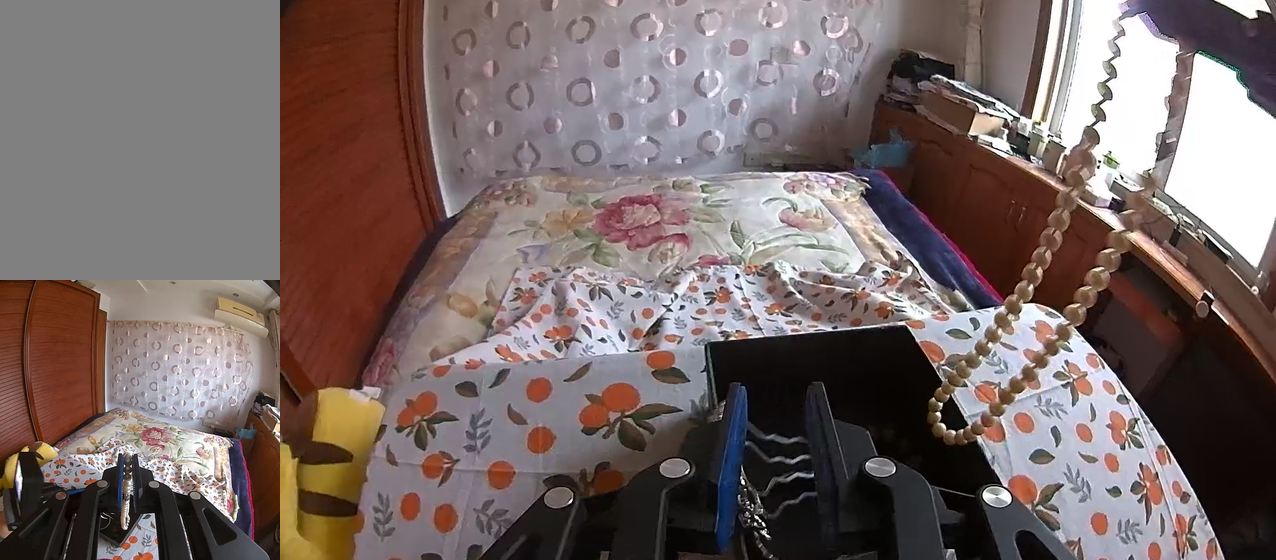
[request] Is the gap between the camera and the bed at pixel (160,435) smaller than 200 cm?
[reply] Yep.
[request] For this image, determine the depth of the wooden wardrobe at pixel (20,377).
[reply] Roughly 56.2 cm.
[request] depth from camera for the surface at (153,384)
[reply] The depth is 202.3 cm.
[request] Check: the surface at (84,444) nearer than 100 cm to camera?
[reply] Yep.
[request] Which is more close to camera, the surface at (114,429) or the surface at (110,380)?
[reply] The surface at (114,429), by the look of it.
[request] Tell me which of the surface at (47,473) and the surface at (138,430) is more distant from the lens.
[reply] The surface at (138,430) is further away.
